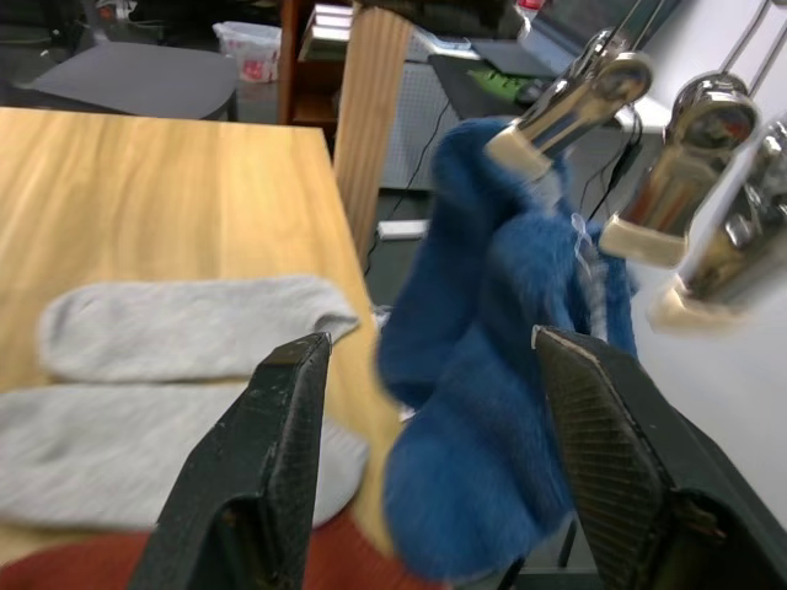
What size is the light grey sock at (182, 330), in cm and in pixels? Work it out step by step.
True span ≈ 18.3 cm
Edges: (40, 336), (357, 323)
Span in the image = √((357 − 40)² + (336 − 323)²) = 317 px
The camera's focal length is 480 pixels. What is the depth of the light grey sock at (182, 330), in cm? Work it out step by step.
Distance from the camera = focal length × true span ÷ span in the image = 480 × 18.3 ÷ 317 = 27.7 cm
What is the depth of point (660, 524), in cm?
6.0
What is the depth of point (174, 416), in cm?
25.1
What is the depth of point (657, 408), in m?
0.068
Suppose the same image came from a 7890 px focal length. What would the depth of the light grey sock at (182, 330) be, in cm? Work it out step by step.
Distance from the camera = focal length × true span ÷ span in the image = 7890 × 18.3 ÷ 317 = 455.5 cm
